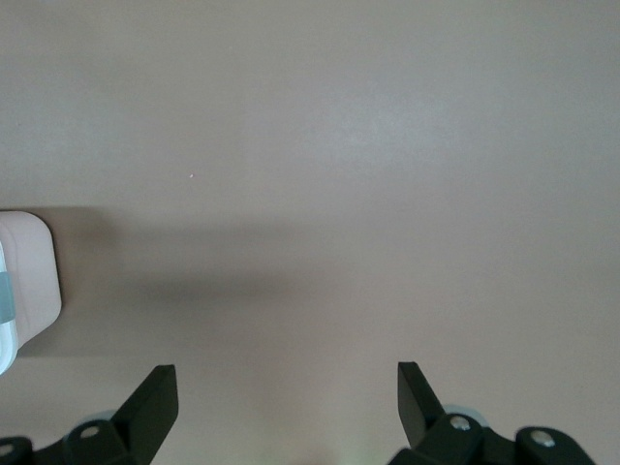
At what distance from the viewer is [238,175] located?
59.0 cm

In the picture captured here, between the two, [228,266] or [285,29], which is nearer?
[285,29]

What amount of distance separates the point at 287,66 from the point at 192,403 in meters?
0.587

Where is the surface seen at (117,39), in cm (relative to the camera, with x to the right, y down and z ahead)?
(-29.3, -29.3, 55.9)

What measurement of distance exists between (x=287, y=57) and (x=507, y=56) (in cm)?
32.7

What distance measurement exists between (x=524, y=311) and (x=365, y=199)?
0.326 meters

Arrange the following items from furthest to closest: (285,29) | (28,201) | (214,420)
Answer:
(214,420), (28,201), (285,29)

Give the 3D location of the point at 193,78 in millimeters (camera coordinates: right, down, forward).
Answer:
(-181, -236, 567)

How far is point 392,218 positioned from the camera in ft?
1.958

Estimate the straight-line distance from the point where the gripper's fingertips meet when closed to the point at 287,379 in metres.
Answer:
0.521

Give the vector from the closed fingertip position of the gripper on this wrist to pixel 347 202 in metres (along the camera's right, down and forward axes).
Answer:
(0.066, -0.109, 0.430)

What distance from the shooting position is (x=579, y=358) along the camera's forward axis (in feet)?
2.065

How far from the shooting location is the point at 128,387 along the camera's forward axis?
656 millimetres

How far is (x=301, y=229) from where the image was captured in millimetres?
602

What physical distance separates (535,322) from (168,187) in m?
0.641

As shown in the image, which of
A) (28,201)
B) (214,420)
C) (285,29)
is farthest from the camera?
(214,420)

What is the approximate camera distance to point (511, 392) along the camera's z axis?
0.643 meters

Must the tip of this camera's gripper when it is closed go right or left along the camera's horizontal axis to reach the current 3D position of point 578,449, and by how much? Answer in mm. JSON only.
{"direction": "right", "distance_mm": 81}

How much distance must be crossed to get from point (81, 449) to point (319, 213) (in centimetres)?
51.1

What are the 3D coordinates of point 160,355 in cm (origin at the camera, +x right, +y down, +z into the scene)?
(-26.3, 20.9, 64.4)

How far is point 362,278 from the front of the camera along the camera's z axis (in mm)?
614

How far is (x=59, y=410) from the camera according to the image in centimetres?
66.7

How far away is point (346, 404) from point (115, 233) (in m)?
0.486

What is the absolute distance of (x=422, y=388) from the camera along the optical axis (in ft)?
0.406

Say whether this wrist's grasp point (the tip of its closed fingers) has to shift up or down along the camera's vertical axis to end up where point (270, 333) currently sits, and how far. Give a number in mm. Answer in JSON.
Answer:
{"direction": "down", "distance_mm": 109}

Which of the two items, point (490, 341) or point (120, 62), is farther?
point (490, 341)

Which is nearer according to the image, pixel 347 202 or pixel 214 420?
pixel 347 202
